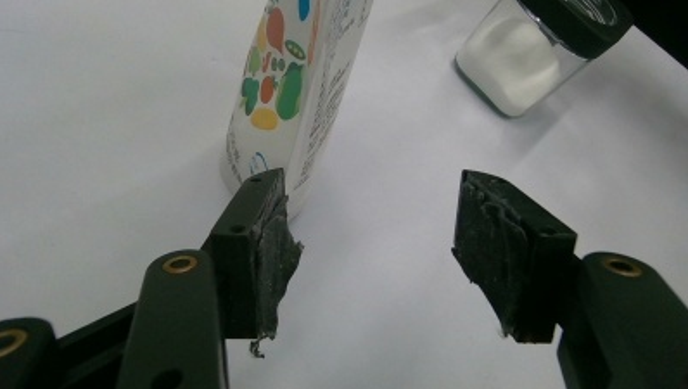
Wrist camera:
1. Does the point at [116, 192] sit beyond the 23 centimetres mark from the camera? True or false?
false
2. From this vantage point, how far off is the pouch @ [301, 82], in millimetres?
About 123 millimetres.
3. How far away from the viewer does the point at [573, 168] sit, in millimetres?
292 millimetres from the camera.
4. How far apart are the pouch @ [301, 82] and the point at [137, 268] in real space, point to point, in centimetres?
Estimated: 9.8 centimetres.
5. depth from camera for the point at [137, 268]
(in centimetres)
Somewhere near 14.7 centimetres.
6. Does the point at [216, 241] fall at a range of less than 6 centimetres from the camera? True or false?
false
